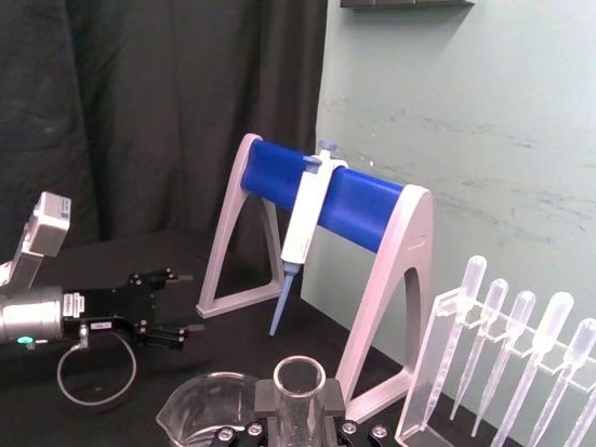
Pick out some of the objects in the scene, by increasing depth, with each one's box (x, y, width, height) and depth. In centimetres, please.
- plastic transfer pipette: [472, 291, 63, 145], 33.8 cm
- plastic transfer pipette: [450, 278, 58, 142], 35.5 cm
- plastic transfer pipette: [422, 255, 65, 175], 36.8 cm
- blue and white pipette stand: [197, 134, 237, 287], 40.7 cm
- white and blue micropipette: [269, 142, 78, 195], 45.7 cm

